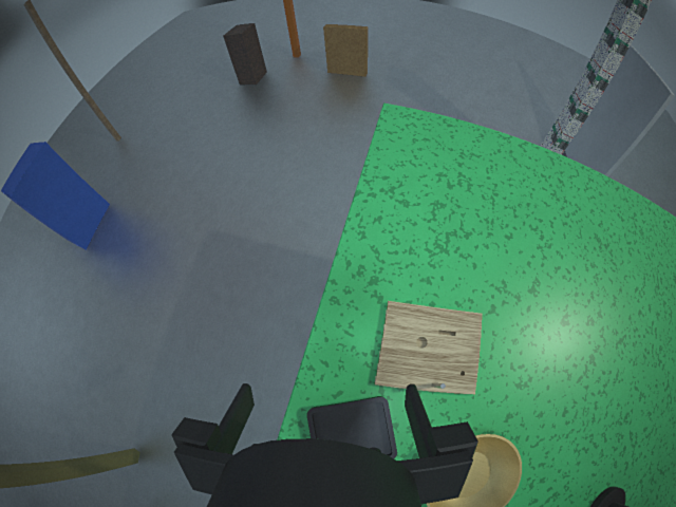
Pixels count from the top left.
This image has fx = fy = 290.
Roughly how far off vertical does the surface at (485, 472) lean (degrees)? 88
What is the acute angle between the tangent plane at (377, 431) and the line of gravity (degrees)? 90
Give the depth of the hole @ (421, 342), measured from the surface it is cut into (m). 0.006
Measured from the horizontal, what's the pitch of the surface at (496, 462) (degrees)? 40
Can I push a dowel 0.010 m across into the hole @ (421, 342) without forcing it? yes
